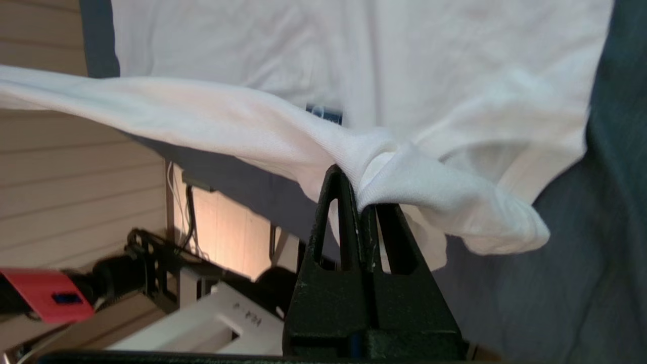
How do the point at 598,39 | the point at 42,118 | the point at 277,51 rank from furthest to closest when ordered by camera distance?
1. the point at 42,118
2. the point at 277,51
3. the point at 598,39

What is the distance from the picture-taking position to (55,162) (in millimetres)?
1228

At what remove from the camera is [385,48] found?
26.0 centimetres

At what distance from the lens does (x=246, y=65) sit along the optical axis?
1.195 ft

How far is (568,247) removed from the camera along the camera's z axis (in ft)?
0.781

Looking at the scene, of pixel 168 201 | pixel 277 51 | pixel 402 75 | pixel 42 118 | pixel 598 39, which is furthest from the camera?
pixel 168 201

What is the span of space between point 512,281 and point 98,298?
2.260 ft

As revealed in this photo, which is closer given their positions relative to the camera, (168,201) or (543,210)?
(543,210)

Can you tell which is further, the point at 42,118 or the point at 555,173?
the point at 42,118

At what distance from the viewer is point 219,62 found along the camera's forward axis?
1.288ft

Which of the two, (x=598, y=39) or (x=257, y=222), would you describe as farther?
(x=257, y=222)

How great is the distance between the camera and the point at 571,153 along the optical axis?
0.676 ft

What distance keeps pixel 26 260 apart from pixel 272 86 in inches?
59.30

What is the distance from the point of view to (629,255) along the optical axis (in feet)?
0.711

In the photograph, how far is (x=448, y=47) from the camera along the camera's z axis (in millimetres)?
241

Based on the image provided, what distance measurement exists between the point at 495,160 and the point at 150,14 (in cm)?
49.7

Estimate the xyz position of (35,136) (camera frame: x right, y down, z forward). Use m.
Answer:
(-1.043, -0.174, 1.155)

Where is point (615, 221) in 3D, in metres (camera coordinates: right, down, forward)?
(0.194, 0.025, 0.216)

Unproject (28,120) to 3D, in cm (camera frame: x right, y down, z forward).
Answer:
(-104.0, -22.5, 112.5)

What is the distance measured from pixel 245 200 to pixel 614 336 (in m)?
0.403

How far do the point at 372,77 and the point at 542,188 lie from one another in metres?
0.152

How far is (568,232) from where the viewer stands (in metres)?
0.235

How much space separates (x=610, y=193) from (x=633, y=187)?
0.012 m
